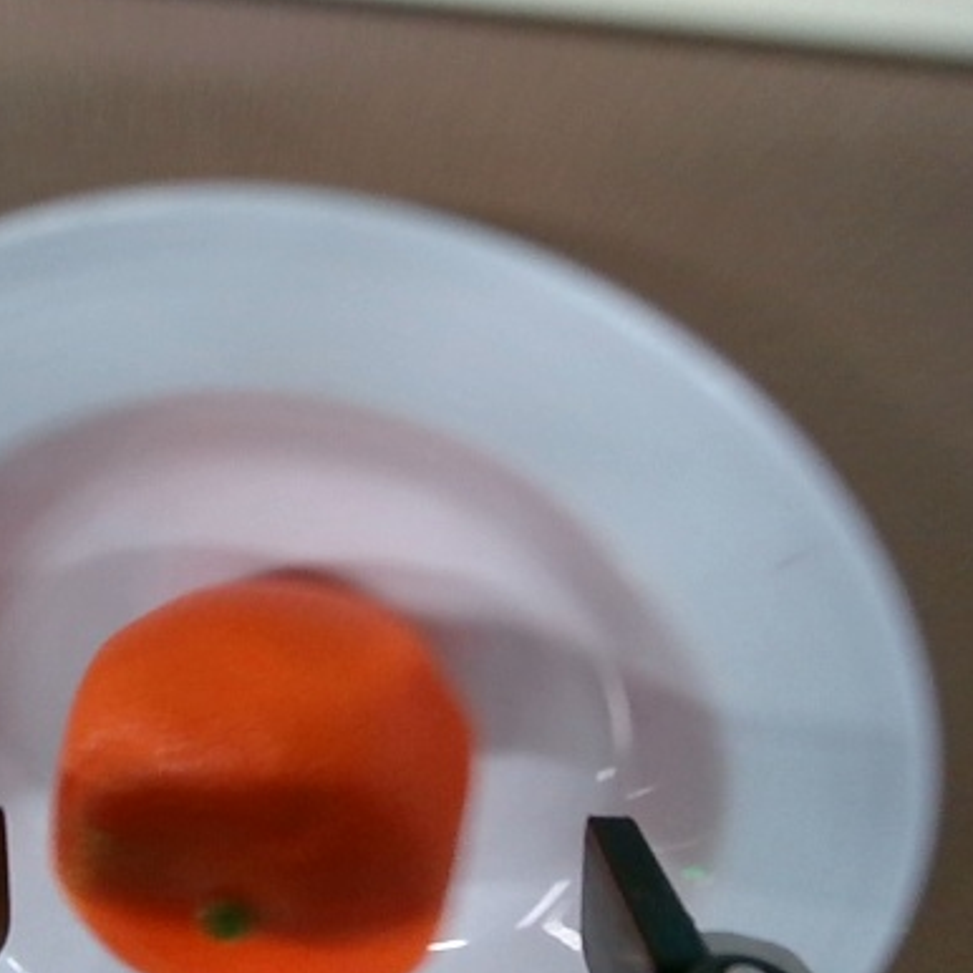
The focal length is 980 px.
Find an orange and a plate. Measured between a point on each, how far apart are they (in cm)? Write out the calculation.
Orange: pixel (258, 797), depth ≈ 13.9 cm
Plate: pixel (102, 407), depth ≈ 15.1 cm
Offset across the image ≈ 6.2 cm
Depth offset = 15.1 - 13.9 = 1.2 cm
Straight-line distance = sqrt(offset across the image^2 + depth offset^2) = sqrt(6.2^2 + 1.2^2) = 6.3 cm
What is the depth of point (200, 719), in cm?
14.2
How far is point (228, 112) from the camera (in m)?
0.153
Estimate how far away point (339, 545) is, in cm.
16.9
